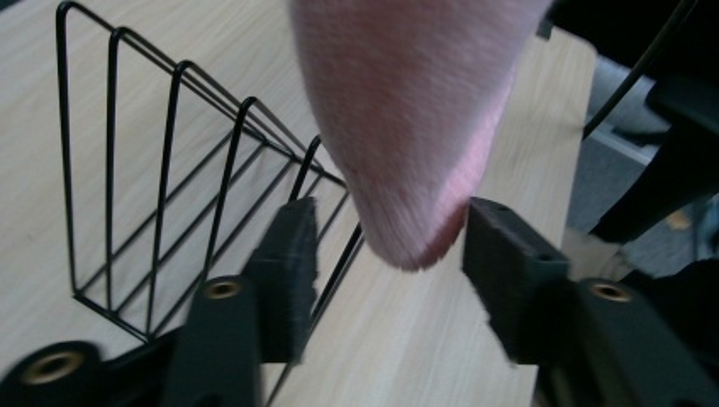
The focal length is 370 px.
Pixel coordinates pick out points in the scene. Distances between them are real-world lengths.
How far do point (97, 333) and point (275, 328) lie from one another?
0.252 m

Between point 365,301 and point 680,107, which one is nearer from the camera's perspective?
point 365,301

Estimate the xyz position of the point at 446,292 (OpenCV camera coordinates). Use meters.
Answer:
(0.077, 0.077, 0.316)

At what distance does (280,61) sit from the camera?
1.330 ft

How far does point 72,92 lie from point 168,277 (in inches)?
8.27

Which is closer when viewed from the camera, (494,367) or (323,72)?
(323,72)

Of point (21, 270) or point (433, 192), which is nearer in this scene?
point (433, 192)

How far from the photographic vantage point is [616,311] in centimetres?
6.1

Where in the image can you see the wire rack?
(161, 178)

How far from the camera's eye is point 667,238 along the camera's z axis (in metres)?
1.199

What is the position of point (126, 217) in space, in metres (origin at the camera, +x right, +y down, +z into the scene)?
(-0.187, 0.012, 0.294)

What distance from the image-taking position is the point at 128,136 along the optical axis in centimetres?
32.8

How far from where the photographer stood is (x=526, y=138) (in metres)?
0.422

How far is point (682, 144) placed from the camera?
45.0 centimetres

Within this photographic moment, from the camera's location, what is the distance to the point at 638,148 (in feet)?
4.666

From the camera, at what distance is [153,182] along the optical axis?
31.2 centimetres

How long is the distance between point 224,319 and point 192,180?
0.291m

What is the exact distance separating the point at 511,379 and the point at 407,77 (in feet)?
0.966
